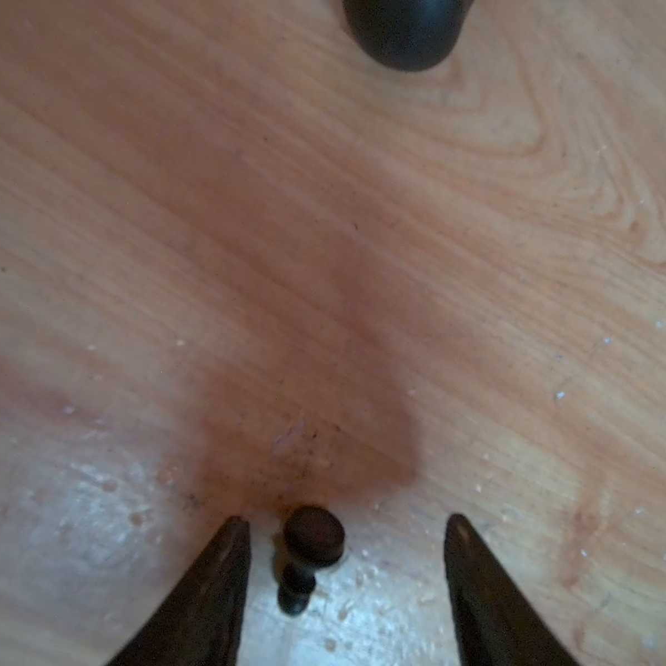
sideways move needed to align with the small black pawn located at [313, 533], in inches? 0.3 left
Along the viewing direction, how far away is the small black pawn located at [313, 533], in inches? 3.7
